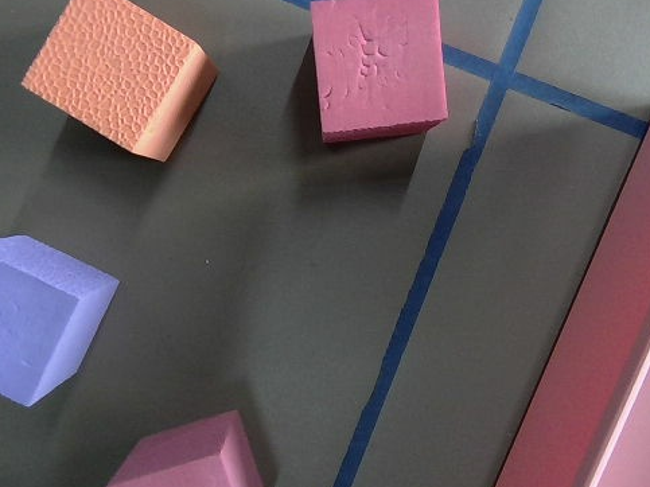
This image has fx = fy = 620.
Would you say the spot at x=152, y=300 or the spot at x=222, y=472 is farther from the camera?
That's the spot at x=152, y=300.

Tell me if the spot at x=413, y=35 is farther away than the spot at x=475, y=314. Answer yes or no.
No

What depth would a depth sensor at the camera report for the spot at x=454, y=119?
About 35.0 cm.

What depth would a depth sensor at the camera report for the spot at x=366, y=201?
It's 35.3 cm away.

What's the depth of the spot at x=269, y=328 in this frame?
The spot at x=269, y=328 sits about 35.9 cm away.

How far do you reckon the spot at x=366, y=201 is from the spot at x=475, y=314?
Roughly 9.1 cm in a straight line.

